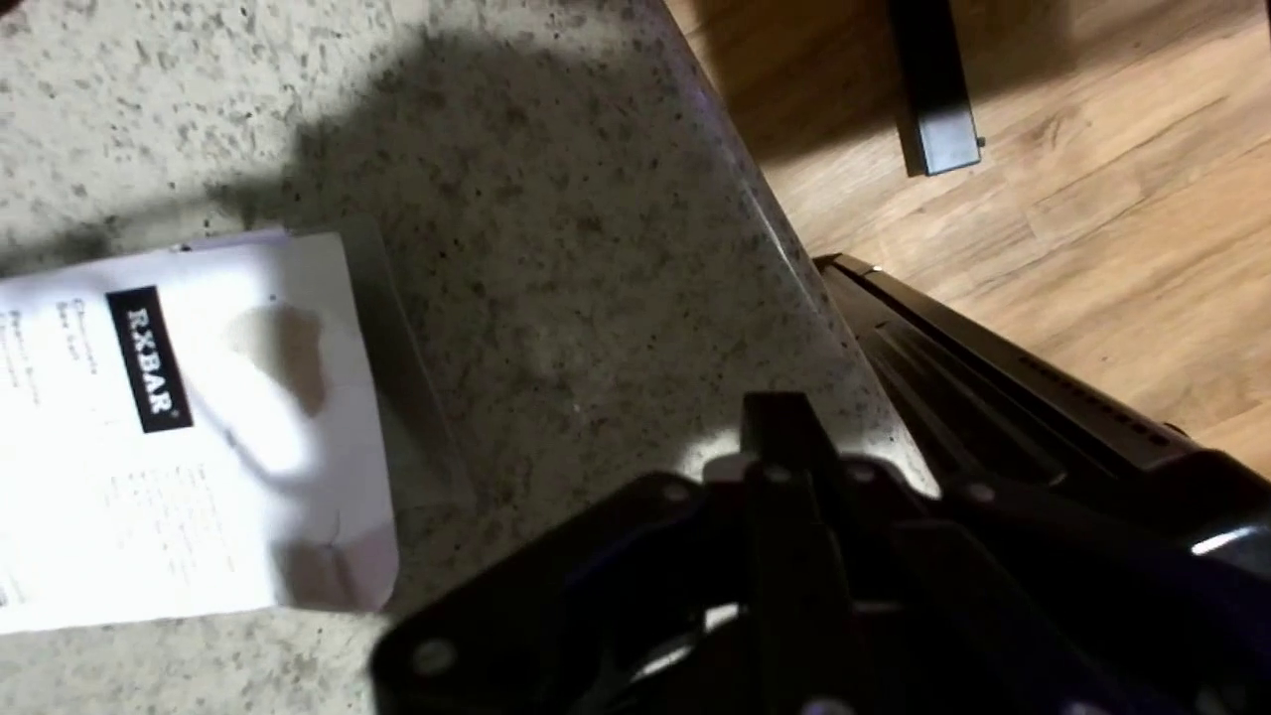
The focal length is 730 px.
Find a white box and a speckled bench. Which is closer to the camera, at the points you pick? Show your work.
White box: pixel (199, 517), depth ≈ 24.4 cm
Speckled bench: pixel (557, 328), depth ≈ 27.6 cm
Comparison: 24.4 < 27.6
Closer to the camera: white box
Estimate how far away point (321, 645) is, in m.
0.322
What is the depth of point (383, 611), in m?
0.315
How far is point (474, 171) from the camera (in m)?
0.267
